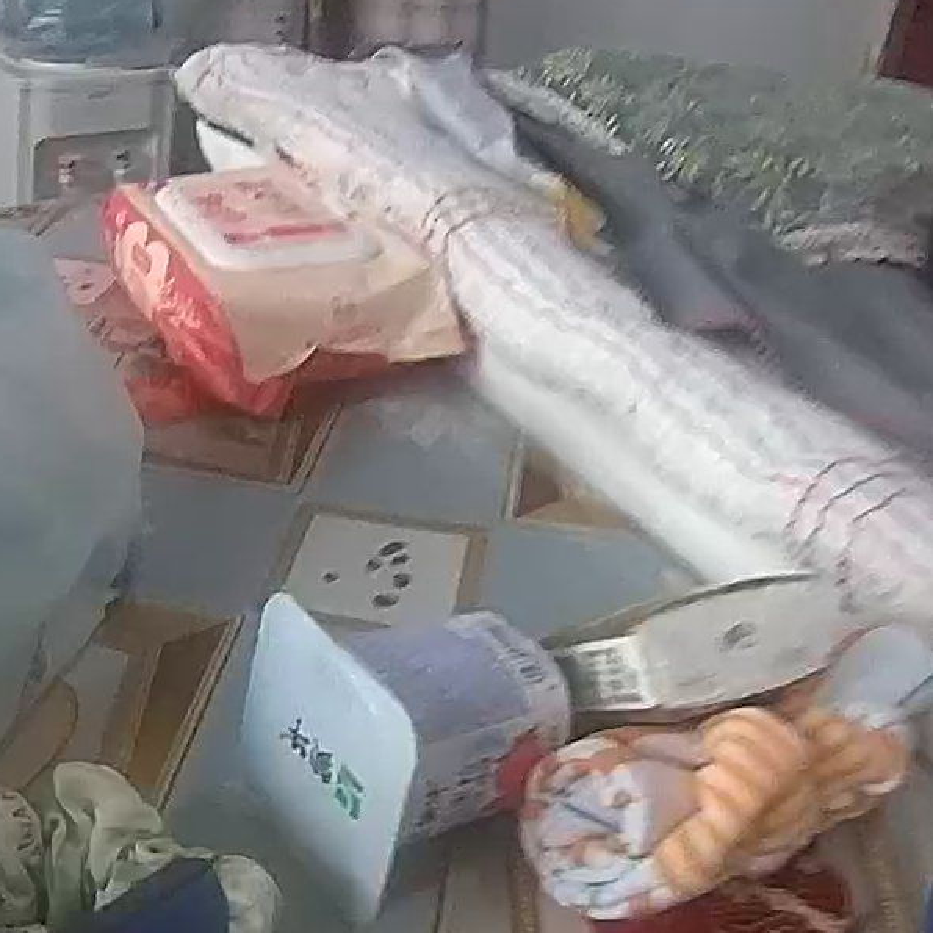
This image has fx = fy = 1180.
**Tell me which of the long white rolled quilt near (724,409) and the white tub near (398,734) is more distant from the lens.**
the long white rolled quilt

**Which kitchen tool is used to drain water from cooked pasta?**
a colander

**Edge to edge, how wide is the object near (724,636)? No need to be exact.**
The object near (724,636): about 0.03 metres.

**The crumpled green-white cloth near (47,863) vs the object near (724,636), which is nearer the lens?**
The crumpled green-white cloth is the nearer one.

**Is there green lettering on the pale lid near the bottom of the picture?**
Yes, the pale lid has some green lettering on it.

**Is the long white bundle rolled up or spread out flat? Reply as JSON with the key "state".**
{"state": "rolled up"}

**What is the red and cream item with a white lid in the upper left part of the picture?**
a pack of wipes

